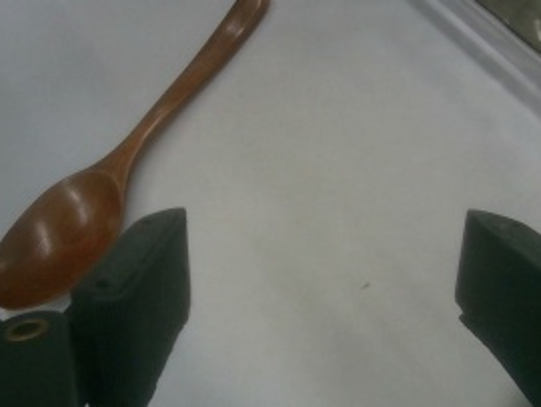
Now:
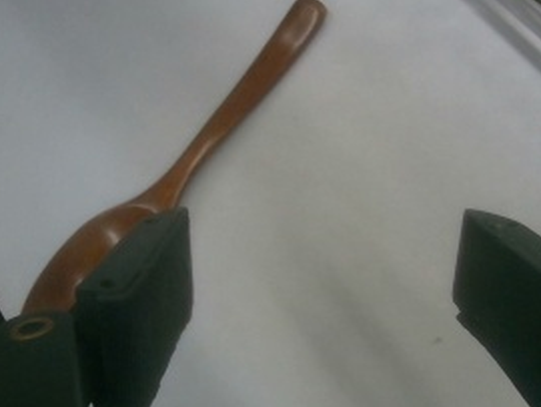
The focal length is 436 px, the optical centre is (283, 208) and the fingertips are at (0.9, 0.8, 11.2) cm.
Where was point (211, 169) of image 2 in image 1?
[164, 139]
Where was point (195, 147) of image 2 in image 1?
[148, 119]
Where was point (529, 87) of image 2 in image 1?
[452, 62]
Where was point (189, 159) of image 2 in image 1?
[143, 129]
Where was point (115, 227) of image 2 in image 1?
[76, 190]
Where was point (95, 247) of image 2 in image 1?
[58, 209]
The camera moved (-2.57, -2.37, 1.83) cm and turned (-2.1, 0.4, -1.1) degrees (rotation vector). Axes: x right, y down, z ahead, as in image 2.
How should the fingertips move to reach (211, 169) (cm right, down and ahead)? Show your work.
Same point in image 1: (164, 139)
Lens distortion: small
Corrected for the turn = (164, 139) rotated by (2.1, -0.4, 1.1) degrees = (161, 120)
Parallax in x = 161 - 211 = -50 px
Pixels from centre = 161 - 283 = -122 px
Depth = (focal length · move right - pixels from centre · move ahead) / parallax = (436 · (-2.57) - (-122) · 1.83) / (-50) = (-1120.52 - (-223.26)) / (-50) = -897.26 / (-50) = 17.9 cm
Right of the camera = (x - centre x) · depth / focal length = (211 - 283) · 17.9 / 436 = -3.0 cm
Down from the camera = (y - centre y) · depth / focal length = (169 - 208) · 17.9 / 436 = -1.6 cm
From the fingertips = (right, down, depth) - fingertips = (-3.0, -1.6, 17.9) - (0.9, 0.8, 11.2) = (-3.9, -2.4, 6.7) cm
Between the fingers? no
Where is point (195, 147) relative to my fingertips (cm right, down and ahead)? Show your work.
Same point in image 1: (148, 119)
Lens distortion: small
Corrected for the turn = (148, 119) rotated by (2.1, -0.4, 1.1) degrees = (145, 99)
Parallax in x = 145 - 195 = -50 px
Pixels from centre = 145 - 283 = -138 px
Depth = (focal length · move right - pixels from centre · move ahead) / parallax = (436 · (-2.57) - (-138) · 1.83) / (-50) = (-1120.52 - (-252.54)) / (-50) = -867.98 / (-50) = 17.4 cm
Right of the camera = (x - centre x) · depth / focal length = (195 - 283) · 17.4 / 436 = -3.5 cm
Down from the camera = (y - centre y) · depth / focal length = (147 - 208) · 17.4 / 436 = -2.4 cm
From the fingertips = (right, down, depth) - fingertips = (-3.5, -2.4, 17.4) - (0.9, 0.8, 11.2) = (-4.4, -3.2, 6.2) cm
Between the fingers? no
